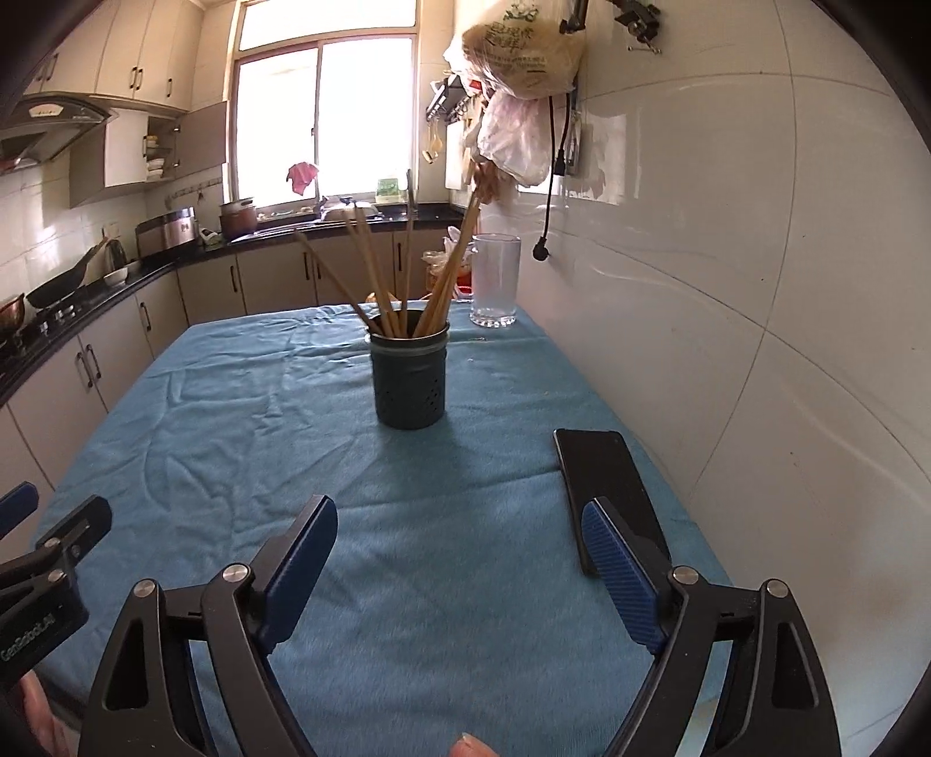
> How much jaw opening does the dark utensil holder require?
71 millimeters
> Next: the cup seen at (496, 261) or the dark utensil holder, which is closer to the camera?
the dark utensil holder
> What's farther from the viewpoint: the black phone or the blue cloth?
the black phone
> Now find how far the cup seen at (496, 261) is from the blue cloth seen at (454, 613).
500 millimeters
